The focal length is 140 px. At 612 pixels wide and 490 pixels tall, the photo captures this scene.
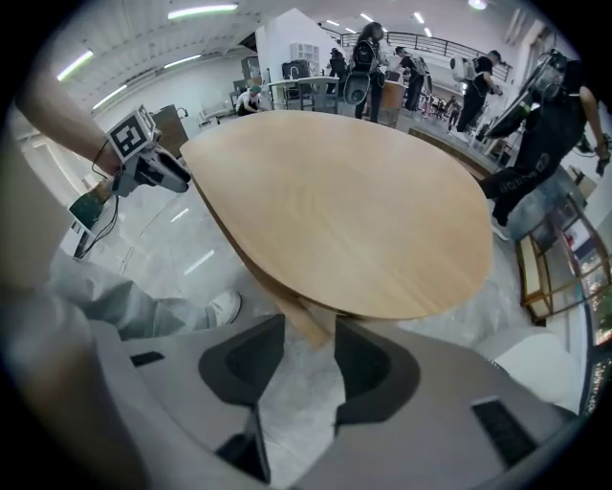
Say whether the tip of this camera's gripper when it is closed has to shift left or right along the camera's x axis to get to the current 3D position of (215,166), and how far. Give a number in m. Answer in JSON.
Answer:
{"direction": "left", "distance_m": 0.157}

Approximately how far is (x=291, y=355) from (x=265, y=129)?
2.231 feet

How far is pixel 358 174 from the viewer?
6.53 inches

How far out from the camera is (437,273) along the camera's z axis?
9.4 cm

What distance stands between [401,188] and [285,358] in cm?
54.2

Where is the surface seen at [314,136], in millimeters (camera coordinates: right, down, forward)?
(10, -224, 254)

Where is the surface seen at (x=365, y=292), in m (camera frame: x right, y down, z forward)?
(0.038, 0.031, 0.090)

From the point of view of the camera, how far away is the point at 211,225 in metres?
0.742

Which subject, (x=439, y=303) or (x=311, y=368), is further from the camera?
(x=311, y=368)

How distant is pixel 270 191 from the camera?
0.151 meters

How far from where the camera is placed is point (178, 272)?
582 mm

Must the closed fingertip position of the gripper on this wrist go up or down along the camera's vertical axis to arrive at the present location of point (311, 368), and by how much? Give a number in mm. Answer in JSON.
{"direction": "down", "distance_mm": 342}

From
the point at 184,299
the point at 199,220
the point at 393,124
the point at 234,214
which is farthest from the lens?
the point at 393,124

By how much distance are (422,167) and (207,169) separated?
0.366 metres

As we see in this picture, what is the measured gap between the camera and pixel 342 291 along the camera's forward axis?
3.60 inches

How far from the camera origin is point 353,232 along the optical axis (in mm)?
117

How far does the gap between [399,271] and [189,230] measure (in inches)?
40.39

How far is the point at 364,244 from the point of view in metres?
0.110

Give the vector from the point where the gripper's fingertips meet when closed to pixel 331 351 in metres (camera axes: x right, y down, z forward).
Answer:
(0.079, 0.295, 0.305)

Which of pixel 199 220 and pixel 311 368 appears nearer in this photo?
pixel 311 368

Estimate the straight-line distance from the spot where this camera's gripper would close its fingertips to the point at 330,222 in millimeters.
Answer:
79

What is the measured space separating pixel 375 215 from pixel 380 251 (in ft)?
0.123

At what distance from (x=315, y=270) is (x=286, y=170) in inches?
5.60

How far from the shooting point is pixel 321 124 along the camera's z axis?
1.025 feet

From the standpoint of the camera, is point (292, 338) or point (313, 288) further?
point (292, 338)

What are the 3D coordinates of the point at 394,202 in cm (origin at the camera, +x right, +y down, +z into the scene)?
(8.7, -4.4, 13.2)

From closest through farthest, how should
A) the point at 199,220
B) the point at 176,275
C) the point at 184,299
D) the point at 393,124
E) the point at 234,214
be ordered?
the point at 234,214 → the point at 184,299 → the point at 176,275 → the point at 199,220 → the point at 393,124
